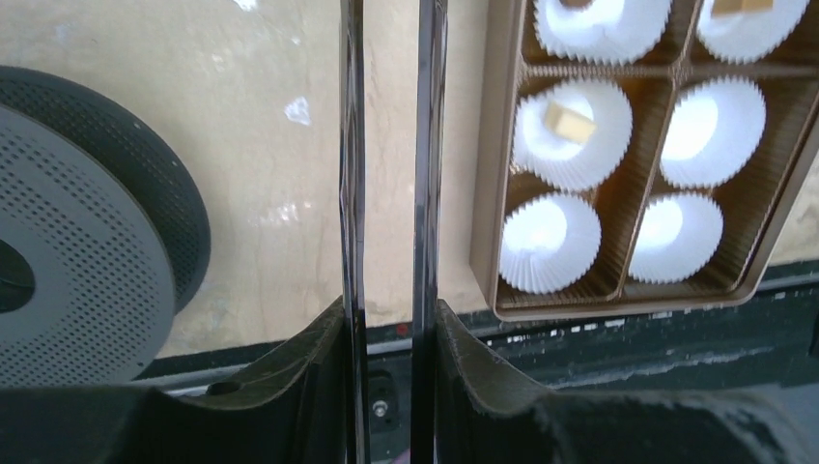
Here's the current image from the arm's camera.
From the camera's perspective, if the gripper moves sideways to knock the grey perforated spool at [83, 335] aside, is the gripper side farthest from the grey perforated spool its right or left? right
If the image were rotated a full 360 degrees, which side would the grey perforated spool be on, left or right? left
